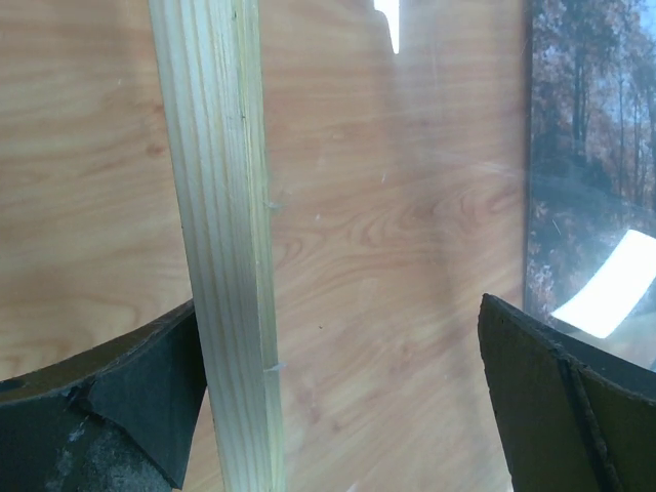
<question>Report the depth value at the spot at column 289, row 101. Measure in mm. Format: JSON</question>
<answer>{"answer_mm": 266}</answer>
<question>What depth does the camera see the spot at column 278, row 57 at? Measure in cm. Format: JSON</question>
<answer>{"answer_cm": 26.1}</answer>
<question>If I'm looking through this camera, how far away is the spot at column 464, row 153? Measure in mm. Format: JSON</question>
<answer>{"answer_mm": 371}</answer>
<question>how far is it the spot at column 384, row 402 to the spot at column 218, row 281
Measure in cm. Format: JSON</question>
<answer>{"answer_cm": 25.7}</answer>
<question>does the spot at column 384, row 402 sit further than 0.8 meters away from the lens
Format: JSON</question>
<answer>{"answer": false}</answer>
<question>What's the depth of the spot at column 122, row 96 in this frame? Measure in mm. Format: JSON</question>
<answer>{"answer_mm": 212}</answer>
